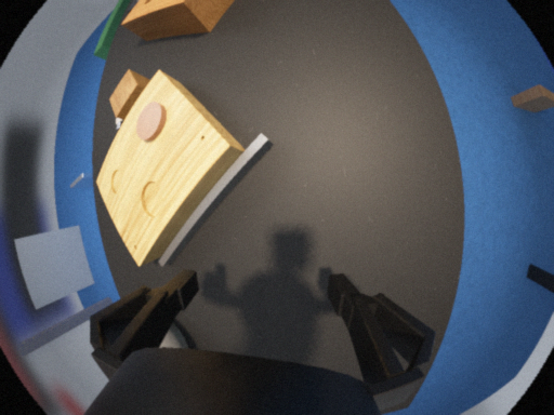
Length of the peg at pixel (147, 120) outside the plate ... 9 millimeters
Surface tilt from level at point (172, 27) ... 90 degrees
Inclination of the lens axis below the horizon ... 76 degrees
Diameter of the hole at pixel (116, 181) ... 34 millimeters
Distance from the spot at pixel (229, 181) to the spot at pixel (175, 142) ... 71 millimeters
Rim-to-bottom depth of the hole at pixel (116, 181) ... 5 millimeters
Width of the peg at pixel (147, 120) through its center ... 45 millimeters
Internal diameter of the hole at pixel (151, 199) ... 41 millimeters
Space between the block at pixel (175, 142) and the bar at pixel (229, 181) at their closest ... 4 millimeters
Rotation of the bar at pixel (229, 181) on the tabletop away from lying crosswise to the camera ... 45 degrees
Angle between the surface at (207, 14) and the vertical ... 0 degrees
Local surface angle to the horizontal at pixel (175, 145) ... 0 degrees
